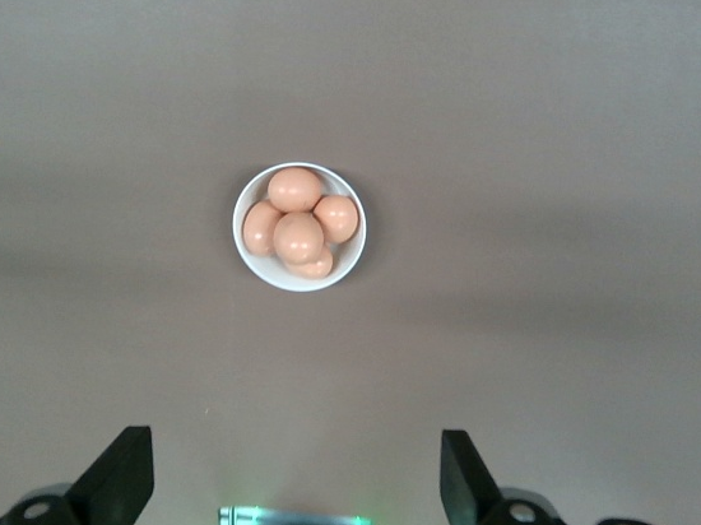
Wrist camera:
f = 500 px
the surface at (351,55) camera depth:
43 centimetres
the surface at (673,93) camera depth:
43 centimetres
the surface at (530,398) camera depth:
55 centimetres
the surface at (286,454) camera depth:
58 centimetres
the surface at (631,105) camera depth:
44 centimetres
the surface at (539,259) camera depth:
49 centimetres
